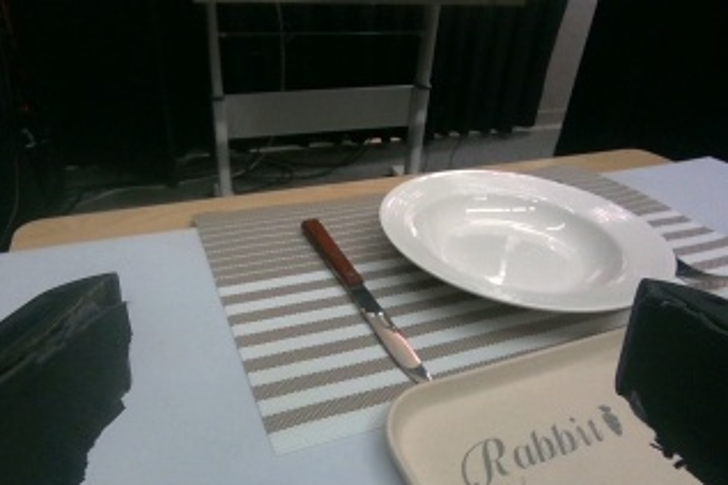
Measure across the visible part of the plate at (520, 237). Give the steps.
True size ≈ 20.8 cm
Edges: (381, 204), (673, 277)
Size in the image = sqrt((673 - 381)^2 + (277 - 204)^2) = 301 px
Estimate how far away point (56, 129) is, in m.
1.794
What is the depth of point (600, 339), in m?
0.307
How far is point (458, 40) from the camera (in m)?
2.244
